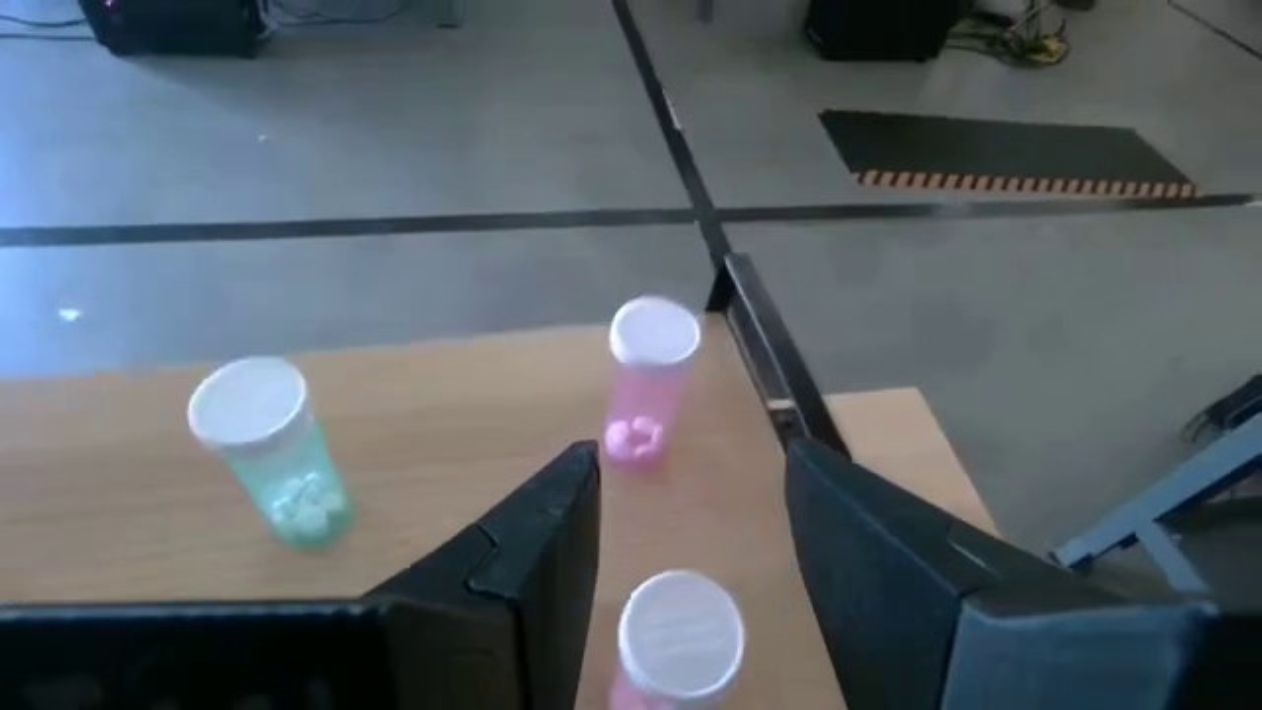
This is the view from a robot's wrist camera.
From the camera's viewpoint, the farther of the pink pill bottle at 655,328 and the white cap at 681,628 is the pink pill bottle.
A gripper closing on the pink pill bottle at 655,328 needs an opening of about 2.2 centimeters.
